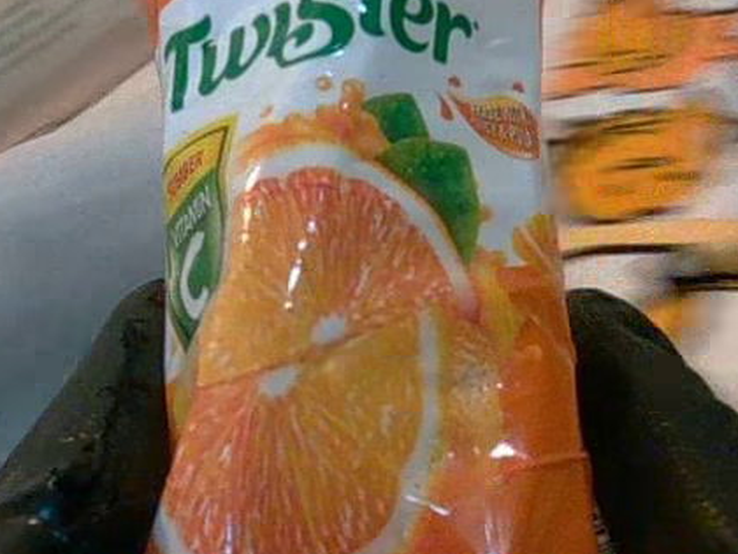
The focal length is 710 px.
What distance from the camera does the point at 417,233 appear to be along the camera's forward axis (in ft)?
0.217

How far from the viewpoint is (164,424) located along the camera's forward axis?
7.0 centimetres

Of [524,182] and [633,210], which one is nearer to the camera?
[524,182]

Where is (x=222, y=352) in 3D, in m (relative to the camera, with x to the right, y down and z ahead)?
(-0.013, 0.007, 0.063)

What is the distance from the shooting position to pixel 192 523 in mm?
59

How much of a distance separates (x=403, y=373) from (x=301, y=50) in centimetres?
3.3

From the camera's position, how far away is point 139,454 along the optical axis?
6.7cm

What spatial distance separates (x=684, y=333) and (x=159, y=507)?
0.250m

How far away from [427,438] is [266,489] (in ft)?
0.046

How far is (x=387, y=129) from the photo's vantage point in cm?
6.8

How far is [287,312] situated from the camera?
2.44 inches

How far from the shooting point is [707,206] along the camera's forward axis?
0.389m

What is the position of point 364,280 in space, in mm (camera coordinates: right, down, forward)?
(0, 0, 64)

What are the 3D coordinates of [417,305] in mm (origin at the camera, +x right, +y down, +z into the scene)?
(4, 2, 64)

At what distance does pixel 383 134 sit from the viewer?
67 millimetres

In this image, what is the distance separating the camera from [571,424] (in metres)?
0.066

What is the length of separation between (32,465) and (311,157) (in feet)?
0.121

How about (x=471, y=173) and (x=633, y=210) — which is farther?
(x=633, y=210)

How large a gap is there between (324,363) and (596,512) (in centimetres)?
3.3
